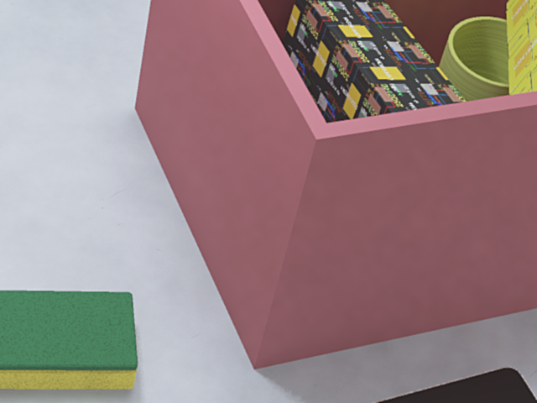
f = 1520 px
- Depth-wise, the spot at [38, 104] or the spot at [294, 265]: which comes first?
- The spot at [294, 265].
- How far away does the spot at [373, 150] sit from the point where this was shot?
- 0.902 m.
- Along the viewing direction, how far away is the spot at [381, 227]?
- 0.963 m.
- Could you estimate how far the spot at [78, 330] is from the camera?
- 0.994 m.
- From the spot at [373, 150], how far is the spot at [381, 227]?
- 0.077 m.
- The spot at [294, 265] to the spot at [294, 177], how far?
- 0.072 m.
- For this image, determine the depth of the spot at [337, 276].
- 0.986 m.
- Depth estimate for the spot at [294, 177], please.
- 0.912 m.
